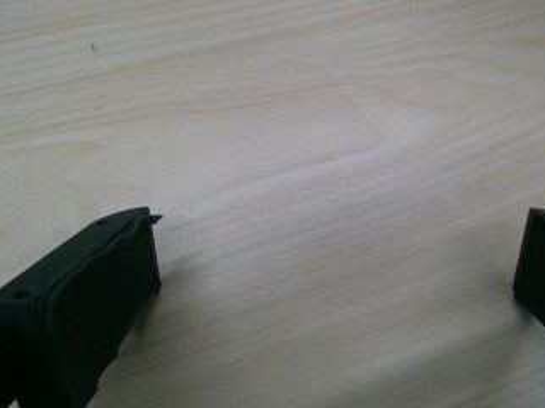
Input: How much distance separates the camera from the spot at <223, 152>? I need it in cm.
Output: 11.7
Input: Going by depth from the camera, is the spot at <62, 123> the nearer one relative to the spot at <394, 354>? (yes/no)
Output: No.
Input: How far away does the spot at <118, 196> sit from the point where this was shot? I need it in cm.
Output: 11.4
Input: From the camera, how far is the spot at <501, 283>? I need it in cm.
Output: 9.3
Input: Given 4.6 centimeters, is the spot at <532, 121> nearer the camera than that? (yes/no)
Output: No.
